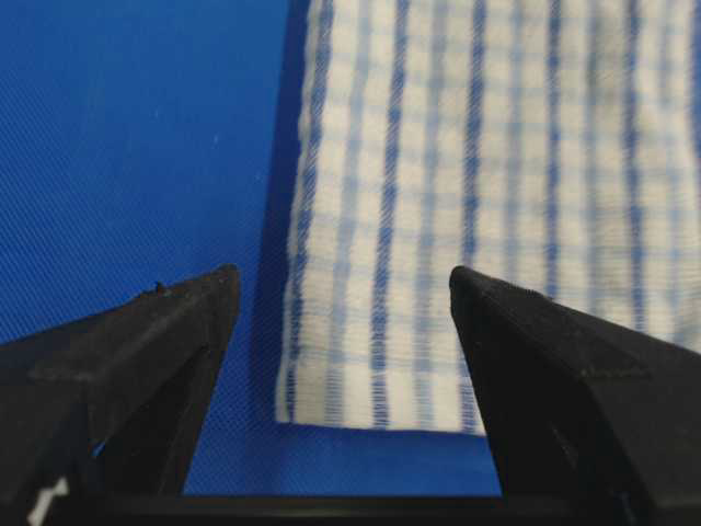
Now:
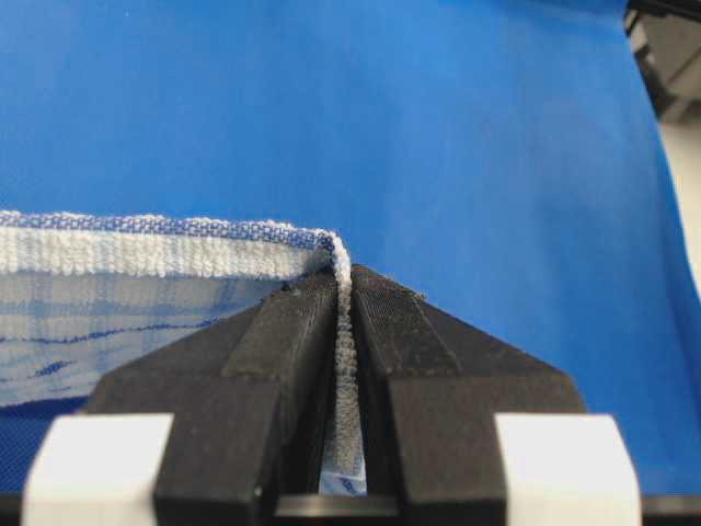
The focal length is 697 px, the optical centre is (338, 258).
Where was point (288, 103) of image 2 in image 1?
out of view
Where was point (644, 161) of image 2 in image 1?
out of view
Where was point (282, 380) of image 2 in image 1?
on the gripper
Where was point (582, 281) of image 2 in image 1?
out of view
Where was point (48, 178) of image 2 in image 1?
out of view
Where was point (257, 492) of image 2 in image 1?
on the gripper
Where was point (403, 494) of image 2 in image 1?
on the gripper
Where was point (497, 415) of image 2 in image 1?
on the gripper
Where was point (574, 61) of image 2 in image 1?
out of view
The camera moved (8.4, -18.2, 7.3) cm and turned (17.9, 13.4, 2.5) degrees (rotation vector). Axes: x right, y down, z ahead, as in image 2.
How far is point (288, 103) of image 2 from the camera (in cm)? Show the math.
Match in image 1: out of view, so can't triangulate
Depth by eye ≈ 35.7 cm
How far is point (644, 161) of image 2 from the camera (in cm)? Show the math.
Match in image 1: out of view, so can't triangulate
Depth by eye ≈ 41.9 cm
